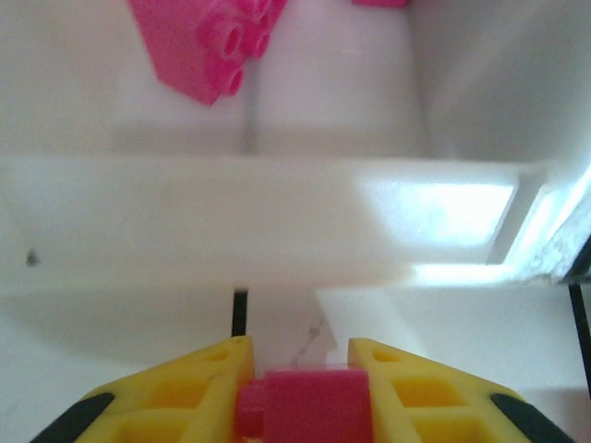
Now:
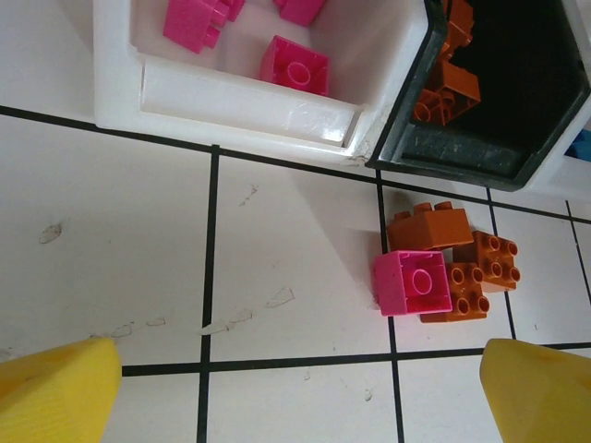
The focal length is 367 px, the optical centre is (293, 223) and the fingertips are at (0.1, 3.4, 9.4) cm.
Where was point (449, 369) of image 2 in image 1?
out of view
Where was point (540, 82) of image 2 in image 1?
out of view
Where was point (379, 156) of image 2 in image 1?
[586, 267]
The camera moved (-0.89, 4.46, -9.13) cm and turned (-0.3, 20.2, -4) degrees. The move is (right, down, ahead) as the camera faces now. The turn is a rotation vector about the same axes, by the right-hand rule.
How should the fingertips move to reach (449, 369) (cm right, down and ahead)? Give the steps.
Same point in image 1: out of view, so can't triangulate
Depth by eye ≈ 20.6 cm
Right of the camera = (x - centre x) · depth / focal length = (449 - 293) · 20.6 / 367 = 8.8 cm
Down from the camera = (y - centre y) · depth / focal length = (369 - 223) · 20.6 / 367 = 8.2 cm
From the fingertips = (right, down, depth) - fingertips = (8.8, 8.2, 20.6) - (0.1, 3.4, 9.4) = (8.7, 4.8, 11.2) cm
Between the fingers? no
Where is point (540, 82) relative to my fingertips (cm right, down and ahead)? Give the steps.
Same point in image 1: out of view, so can't triangulate
Depth by eye ≈ 21.6 cm
Right of the camera ≈ 14.8 cm
Down from the camera ≈ -8.4 cm
From the fingertips = (right, down, depth) - fingertips = (14.8, -8.4, 21.6) - (0.1, 3.4, 9.4) = (14.7, -11.8, 12.2) cm
Between the fingers? no
